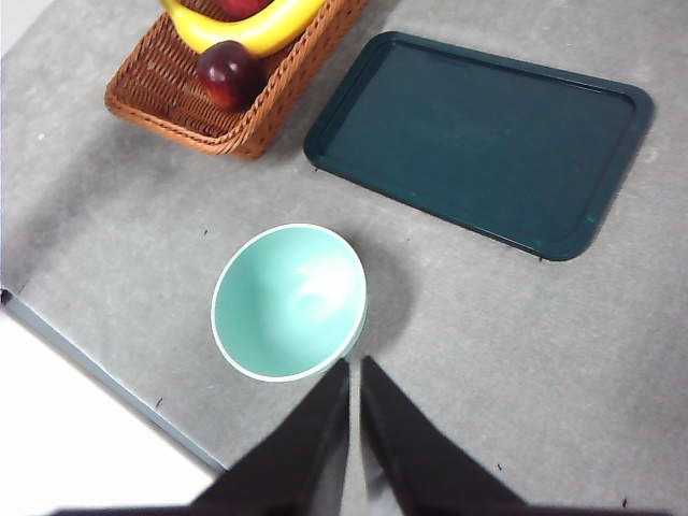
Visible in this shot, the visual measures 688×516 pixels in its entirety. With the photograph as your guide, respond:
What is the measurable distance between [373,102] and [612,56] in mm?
209

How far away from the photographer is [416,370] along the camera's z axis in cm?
36.1

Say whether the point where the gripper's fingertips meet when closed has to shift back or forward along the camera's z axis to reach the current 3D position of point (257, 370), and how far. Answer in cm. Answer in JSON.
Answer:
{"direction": "forward", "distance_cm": 22.8}

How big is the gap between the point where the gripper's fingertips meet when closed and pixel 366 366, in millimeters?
9

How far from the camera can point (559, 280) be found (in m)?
0.357

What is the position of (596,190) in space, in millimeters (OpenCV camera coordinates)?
(184, -50, 368)

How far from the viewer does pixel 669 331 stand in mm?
324

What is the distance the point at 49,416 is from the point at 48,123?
36.7cm

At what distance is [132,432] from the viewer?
1.333 feet

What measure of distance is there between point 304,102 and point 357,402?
0.991 feet

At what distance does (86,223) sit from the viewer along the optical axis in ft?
1.692

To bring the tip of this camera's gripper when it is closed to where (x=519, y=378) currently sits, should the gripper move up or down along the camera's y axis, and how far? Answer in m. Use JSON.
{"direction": "down", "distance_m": 0.056}

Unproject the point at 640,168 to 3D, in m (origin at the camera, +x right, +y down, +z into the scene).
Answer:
(0.219, -0.068, 0.372)

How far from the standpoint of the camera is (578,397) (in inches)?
12.76

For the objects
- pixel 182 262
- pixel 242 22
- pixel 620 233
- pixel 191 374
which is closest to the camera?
pixel 620 233

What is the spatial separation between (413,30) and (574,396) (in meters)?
0.371

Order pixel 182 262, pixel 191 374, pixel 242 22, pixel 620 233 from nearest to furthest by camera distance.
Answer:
pixel 620 233, pixel 191 374, pixel 182 262, pixel 242 22

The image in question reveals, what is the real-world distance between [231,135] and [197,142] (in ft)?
0.107

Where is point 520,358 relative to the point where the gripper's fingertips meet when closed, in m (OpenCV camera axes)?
(0.118, 0.042, 0.220)

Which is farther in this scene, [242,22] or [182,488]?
[242,22]

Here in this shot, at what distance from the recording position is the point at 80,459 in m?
0.410

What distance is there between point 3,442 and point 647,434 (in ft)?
1.715

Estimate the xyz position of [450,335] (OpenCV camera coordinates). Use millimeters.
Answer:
(74, 60, 363)

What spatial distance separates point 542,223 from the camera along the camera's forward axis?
0.373 metres

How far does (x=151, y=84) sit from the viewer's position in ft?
1.701

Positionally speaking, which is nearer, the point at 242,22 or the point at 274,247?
the point at 274,247
